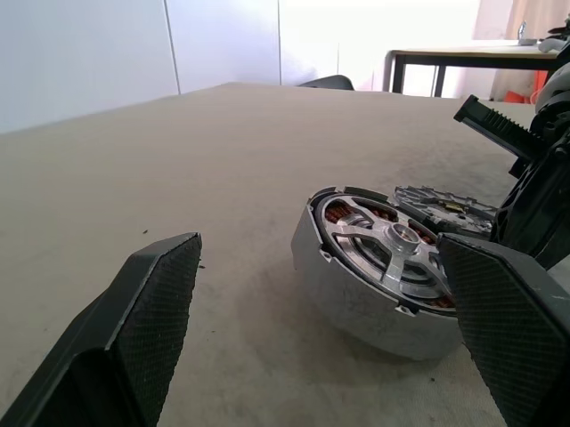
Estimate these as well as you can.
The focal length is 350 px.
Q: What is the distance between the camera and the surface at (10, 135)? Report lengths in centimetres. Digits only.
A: 49.4
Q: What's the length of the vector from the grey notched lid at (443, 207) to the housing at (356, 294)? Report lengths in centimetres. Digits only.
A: 9.1
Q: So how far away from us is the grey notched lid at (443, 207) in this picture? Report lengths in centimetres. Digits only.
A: 18.3
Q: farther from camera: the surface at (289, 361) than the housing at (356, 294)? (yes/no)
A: Yes.
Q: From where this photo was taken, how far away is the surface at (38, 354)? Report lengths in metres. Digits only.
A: 0.152
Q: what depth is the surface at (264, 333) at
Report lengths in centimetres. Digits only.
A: 15.8
